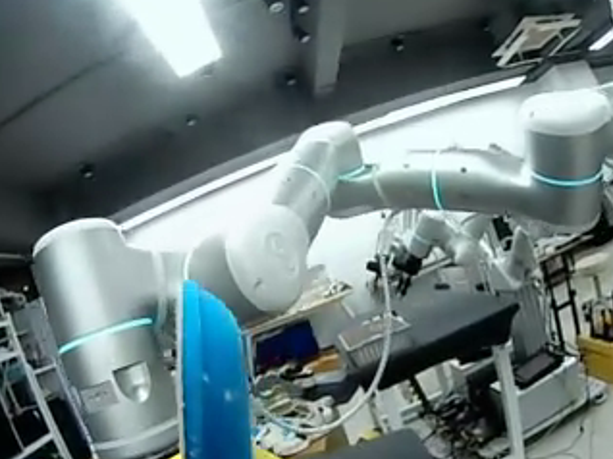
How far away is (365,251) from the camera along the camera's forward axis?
4962mm

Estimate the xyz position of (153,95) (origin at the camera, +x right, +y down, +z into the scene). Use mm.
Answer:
(-1446, -1383, 3705)

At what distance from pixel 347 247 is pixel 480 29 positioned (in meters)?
3.585

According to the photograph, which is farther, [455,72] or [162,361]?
[455,72]

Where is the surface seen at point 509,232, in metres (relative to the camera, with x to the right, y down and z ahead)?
(1.081, -0.026, 1.974)

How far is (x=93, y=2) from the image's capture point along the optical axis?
7.290ft

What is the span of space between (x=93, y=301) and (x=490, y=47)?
5818 mm

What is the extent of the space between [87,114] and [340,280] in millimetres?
3387

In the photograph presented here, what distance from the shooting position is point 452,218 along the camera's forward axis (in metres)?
1.545

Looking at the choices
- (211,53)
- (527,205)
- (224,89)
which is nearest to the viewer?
(527,205)

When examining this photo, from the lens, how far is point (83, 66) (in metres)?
2.791

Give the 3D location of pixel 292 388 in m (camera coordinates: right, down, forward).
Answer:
(-0.049, 0.679, 1.659)

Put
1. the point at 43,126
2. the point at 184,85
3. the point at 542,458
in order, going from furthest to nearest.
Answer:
the point at 184,85 > the point at 43,126 > the point at 542,458

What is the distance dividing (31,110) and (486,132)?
5.202 m

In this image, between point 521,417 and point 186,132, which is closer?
point 521,417

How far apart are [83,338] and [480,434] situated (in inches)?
76.22

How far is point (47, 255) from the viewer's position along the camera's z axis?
318 millimetres

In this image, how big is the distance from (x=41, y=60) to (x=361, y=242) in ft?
12.871

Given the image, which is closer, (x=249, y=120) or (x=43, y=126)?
(x=43, y=126)

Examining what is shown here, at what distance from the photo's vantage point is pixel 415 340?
1.460m

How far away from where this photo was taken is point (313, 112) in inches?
183.26

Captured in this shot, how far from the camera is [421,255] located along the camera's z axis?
1.567 m

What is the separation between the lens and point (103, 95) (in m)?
3.277
